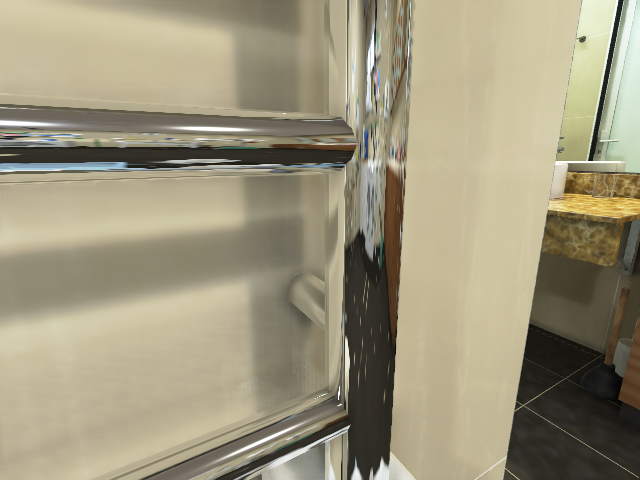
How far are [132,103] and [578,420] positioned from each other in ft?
5.156

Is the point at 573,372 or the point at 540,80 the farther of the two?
the point at 573,372

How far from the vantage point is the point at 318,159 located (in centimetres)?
9.4

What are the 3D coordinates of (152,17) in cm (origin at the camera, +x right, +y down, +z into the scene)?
(-5.9, -7.8, 11.5)

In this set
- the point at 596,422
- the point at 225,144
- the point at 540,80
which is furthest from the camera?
the point at 596,422

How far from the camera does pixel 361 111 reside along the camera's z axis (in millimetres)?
96

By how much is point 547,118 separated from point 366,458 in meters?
0.261

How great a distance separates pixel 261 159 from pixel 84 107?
0.126 feet

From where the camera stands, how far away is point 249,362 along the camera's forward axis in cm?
16.4

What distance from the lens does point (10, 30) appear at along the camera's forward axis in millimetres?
99

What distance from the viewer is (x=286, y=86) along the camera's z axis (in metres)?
0.144

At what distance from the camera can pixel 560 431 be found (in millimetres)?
1101

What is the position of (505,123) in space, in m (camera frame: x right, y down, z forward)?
(0.126, -0.079, 0.223)

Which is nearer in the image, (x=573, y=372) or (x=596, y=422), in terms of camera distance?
(x=596, y=422)

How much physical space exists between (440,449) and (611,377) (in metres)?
1.440

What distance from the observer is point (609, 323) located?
1.495 m

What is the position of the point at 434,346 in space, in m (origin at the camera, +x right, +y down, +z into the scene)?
(0.082, 0.076, 0.236)

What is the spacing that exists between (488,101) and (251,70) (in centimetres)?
15.6

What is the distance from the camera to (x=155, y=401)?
0.144 metres

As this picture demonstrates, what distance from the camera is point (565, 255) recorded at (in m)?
1.098

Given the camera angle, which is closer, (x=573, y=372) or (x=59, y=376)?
(x=59, y=376)

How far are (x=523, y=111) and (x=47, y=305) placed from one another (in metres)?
0.288

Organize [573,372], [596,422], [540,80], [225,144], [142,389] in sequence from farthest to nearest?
[573,372] > [596,422] > [540,80] > [142,389] > [225,144]
